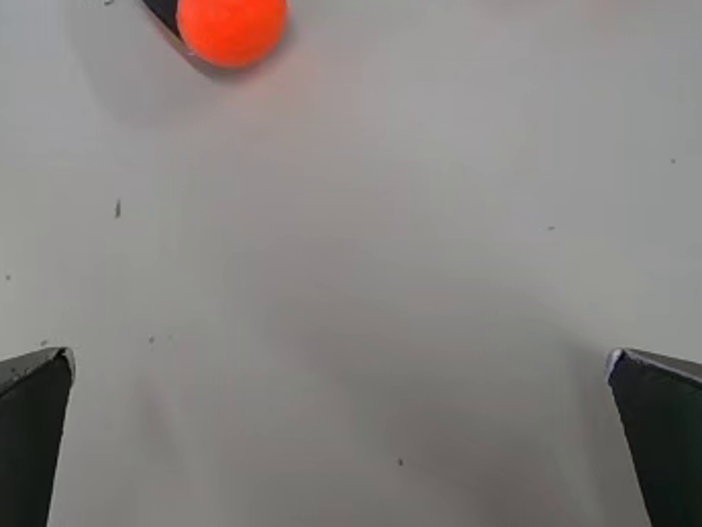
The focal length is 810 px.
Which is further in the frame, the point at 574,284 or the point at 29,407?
the point at 574,284

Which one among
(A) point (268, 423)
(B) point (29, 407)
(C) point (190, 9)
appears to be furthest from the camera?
(C) point (190, 9)

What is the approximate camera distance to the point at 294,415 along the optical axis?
113 mm

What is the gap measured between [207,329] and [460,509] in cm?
4.7

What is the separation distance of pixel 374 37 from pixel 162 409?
0.08m

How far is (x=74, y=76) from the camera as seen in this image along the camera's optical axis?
6.53 inches

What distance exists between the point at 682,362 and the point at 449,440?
0.100 feet

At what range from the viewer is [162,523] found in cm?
10.7

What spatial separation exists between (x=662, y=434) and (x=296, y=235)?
0.208 feet

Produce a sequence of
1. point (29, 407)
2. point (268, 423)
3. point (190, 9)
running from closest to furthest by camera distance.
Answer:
point (29, 407), point (268, 423), point (190, 9)

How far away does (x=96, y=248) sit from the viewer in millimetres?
138

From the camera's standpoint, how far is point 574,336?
0.11 m

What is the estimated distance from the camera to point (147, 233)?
13.8cm

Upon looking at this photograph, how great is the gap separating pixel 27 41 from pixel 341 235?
0.10 m

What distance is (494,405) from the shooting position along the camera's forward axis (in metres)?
0.11

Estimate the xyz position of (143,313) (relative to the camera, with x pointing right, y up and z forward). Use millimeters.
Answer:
(-33, -8, 128)

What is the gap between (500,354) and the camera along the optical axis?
0.11 m

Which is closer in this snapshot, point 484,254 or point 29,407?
point 29,407

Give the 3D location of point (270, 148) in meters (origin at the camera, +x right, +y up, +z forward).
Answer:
(-0.014, 0.020, 0.143)

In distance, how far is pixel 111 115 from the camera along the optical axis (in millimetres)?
157

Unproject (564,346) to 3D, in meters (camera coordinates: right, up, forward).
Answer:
(0.029, -0.012, 0.113)

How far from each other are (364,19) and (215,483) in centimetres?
9.2
